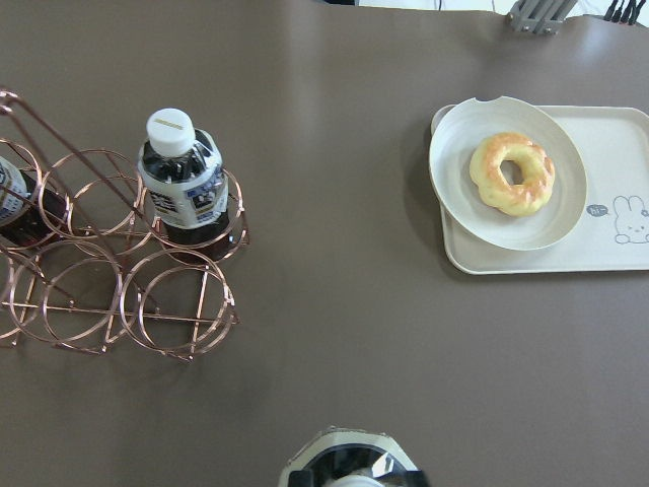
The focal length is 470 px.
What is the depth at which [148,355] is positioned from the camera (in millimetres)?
486

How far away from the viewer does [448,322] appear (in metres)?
0.532

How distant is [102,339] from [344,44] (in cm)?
47.9

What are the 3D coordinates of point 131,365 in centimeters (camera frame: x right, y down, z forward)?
(-19.7, 12.2, 48.0)

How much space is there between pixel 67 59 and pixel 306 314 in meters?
0.438

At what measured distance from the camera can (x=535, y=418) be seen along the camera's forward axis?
50.7cm

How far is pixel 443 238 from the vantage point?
566 mm

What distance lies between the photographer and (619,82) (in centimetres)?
67.8

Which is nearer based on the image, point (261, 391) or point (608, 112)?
point (261, 391)

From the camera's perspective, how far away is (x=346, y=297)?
52.8cm

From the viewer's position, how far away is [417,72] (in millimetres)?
644

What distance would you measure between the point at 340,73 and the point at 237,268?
0.299m

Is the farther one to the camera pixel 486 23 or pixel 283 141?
pixel 486 23

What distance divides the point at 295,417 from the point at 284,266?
16.1 centimetres

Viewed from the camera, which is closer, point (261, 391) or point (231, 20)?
point (261, 391)

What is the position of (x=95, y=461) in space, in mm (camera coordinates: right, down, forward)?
(-218, 205, 448)

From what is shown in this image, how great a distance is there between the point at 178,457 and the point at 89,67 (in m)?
0.473

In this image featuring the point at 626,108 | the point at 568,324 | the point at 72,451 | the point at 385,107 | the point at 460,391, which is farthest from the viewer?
the point at 626,108

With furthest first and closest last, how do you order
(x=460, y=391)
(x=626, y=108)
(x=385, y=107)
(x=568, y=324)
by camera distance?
(x=626, y=108) > (x=385, y=107) > (x=568, y=324) > (x=460, y=391)

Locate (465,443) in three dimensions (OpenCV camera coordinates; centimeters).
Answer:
(14.7, 20.6, 49.0)

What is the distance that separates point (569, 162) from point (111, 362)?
59.4 centimetres

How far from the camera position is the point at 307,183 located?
570 millimetres

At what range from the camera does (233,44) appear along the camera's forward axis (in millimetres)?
624
